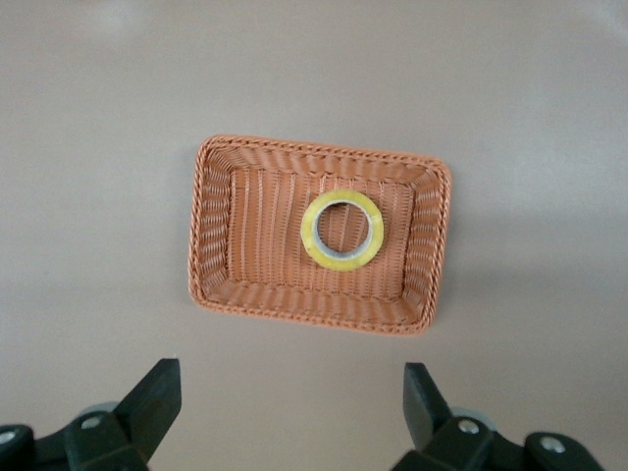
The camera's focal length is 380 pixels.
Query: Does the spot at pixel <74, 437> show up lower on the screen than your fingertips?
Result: yes
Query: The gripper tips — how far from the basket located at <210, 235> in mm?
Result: 415
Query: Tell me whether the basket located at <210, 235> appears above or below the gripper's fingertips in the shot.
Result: above
